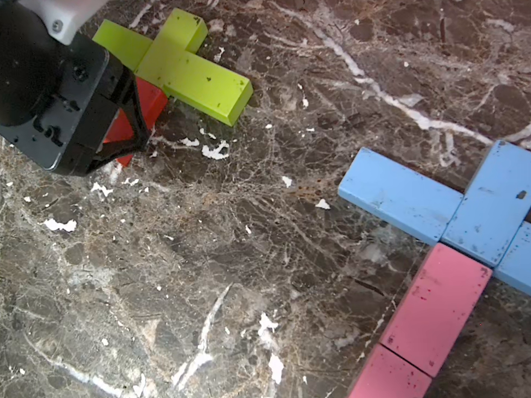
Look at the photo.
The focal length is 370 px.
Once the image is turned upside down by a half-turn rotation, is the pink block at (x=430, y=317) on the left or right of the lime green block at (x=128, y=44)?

left

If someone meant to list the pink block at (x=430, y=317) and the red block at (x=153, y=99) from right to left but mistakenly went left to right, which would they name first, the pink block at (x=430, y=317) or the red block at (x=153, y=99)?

the red block

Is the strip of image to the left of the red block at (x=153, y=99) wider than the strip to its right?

no

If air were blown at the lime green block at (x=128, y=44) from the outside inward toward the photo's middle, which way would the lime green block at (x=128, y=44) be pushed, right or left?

right

